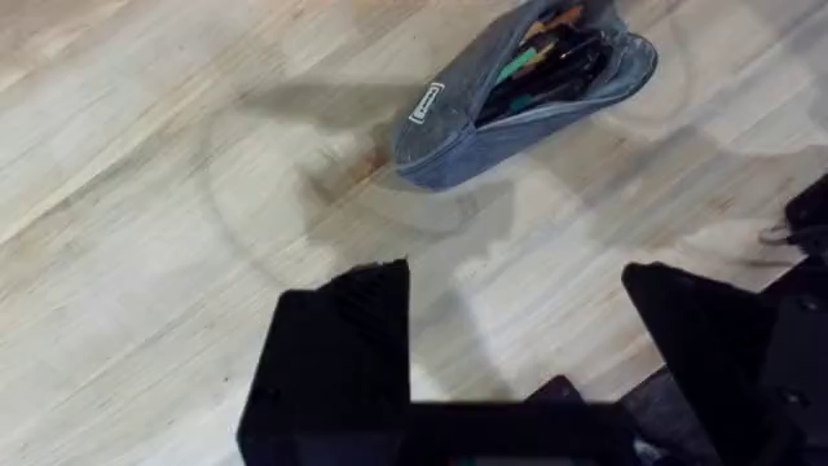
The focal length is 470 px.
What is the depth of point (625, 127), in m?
0.465
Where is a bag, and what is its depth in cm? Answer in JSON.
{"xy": [444, 149], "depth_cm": 36.0}
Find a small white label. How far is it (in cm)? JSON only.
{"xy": [418, 115], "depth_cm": 39.2}
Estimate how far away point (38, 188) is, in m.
0.397
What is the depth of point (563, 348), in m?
0.498
